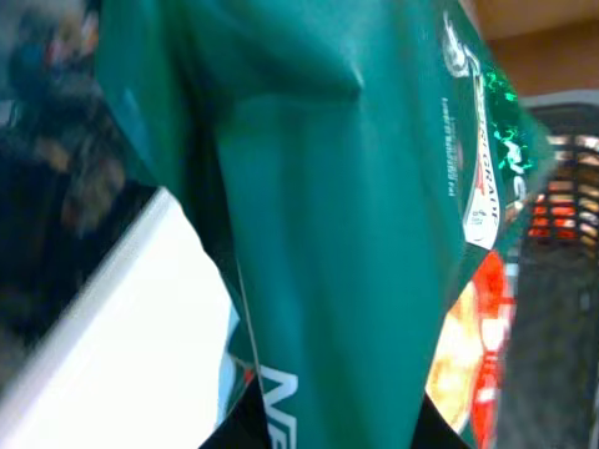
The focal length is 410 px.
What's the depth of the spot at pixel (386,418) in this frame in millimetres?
The camera is 59mm from the spot at pixel (386,418).
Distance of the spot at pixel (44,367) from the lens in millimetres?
Around 406mm.
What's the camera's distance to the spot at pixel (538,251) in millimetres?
Close to 541mm.
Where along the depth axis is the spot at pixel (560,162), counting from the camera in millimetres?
Close to 410mm.
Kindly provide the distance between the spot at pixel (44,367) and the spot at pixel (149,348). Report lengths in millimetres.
roughly 91mm
